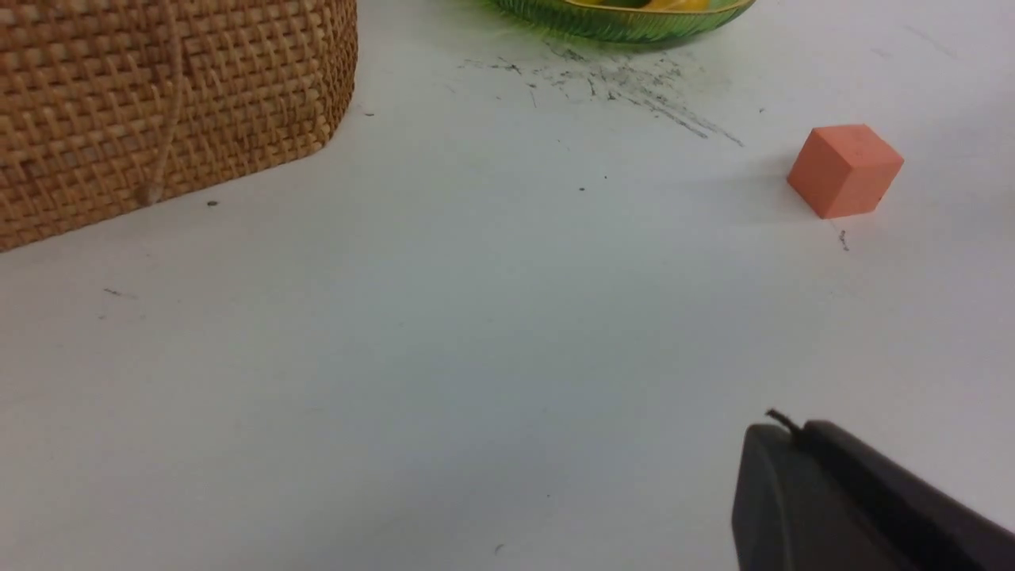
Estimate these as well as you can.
Along the camera's viewing axis, the orange block is 0.373 m out.
The width across the orange block works out to 0.050 m.
